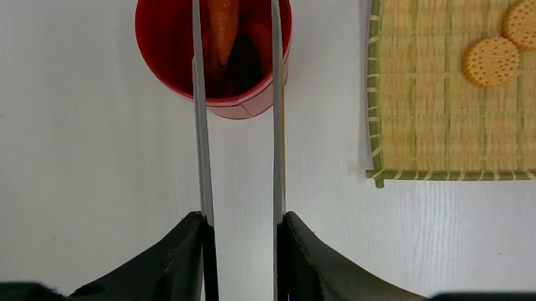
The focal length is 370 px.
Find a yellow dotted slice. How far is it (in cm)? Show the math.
Pixel: (491, 62)
Opposite edges: (491, 37), (491, 86)
Apparent span = 86 - 37 = 49 px
True span: about 4.6 cm
Depth = focal length * true span / apparent span = 370 * 4.6 / 49 = 34.7 cm
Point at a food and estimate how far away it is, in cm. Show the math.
Pixel: (520, 18)
Opposite edges: (519, 1), (519, 48)
Apparent span = 48 - 1 = 47 px
True span: about 4.3 cm
Depth = focal length * true span / apparent span = 370 * 4.3 / 47 = 33.9 cm
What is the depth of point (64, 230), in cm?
42.6
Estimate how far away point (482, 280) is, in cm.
37.7
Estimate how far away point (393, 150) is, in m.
0.367
